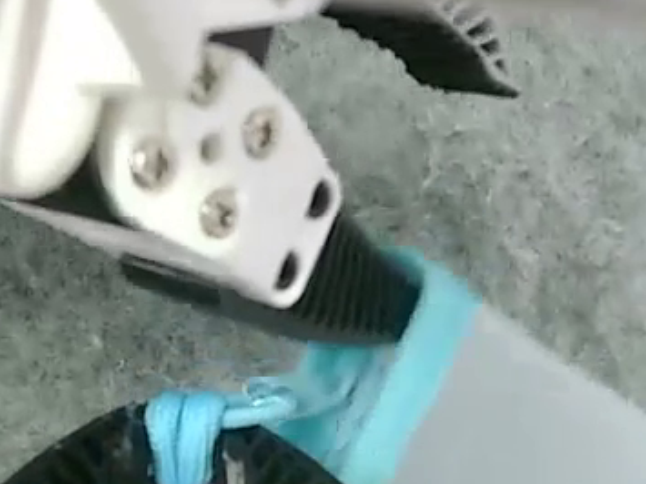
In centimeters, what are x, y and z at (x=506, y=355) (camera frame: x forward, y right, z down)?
(24.5, 5.3, 3.3)

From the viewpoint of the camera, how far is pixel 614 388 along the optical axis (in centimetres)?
25.3

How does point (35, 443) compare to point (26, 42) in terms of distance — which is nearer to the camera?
point (26, 42)

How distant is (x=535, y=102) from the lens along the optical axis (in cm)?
26.3

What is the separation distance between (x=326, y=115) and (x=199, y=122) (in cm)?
14.2

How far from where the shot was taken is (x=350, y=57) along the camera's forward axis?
9.74 inches

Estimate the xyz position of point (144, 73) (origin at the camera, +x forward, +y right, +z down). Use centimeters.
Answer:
(8.8, -1.9, -1.8)

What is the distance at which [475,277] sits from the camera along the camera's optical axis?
0.247 metres

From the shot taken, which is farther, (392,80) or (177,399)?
(392,80)

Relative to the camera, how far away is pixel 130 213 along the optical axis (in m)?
0.097

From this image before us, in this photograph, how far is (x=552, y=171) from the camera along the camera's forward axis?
0.260 metres

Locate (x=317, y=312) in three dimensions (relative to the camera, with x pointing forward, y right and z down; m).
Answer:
(0.151, -0.001, 0.013)

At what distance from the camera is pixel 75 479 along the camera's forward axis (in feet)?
0.361

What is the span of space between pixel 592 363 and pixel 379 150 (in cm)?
9.0

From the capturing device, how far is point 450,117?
0.832 ft

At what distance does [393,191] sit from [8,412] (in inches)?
4.88

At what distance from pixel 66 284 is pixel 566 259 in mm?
148

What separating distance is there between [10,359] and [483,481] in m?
0.136

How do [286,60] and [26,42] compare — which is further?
[286,60]

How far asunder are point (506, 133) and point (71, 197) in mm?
185

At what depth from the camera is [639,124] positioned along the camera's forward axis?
0.273 metres

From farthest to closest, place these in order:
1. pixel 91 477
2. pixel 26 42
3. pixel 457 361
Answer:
1. pixel 457 361
2. pixel 91 477
3. pixel 26 42

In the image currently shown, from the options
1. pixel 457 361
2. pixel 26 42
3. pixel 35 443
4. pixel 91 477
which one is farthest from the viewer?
pixel 457 361
